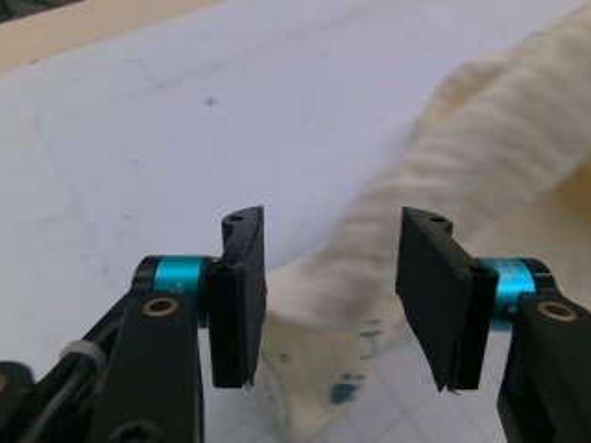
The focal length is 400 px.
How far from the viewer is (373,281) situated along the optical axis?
15.6 centimetres

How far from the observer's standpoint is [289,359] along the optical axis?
0.155 meters

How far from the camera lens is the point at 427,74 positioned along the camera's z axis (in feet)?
0.862

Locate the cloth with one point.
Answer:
[494,167]

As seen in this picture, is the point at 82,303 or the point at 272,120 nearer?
the point at 82,303

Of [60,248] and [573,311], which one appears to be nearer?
[573,311]

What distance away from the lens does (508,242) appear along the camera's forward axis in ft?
0.643

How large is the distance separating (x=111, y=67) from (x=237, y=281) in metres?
0.241

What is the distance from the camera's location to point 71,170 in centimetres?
21.3

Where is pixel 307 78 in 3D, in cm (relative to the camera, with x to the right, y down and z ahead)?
(0.8, -9.2, 25.7)

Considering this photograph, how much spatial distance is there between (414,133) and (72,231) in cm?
18.9

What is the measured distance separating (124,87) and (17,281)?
0.131 m

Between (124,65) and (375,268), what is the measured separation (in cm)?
21.2

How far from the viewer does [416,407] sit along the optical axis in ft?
0.517

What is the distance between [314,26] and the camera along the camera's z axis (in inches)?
11.28

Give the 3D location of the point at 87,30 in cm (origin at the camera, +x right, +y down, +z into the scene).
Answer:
(-14.6, -13.5, 28.0)

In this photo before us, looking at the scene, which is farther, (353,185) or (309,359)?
(353,185)

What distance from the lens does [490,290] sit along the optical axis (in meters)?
0.069
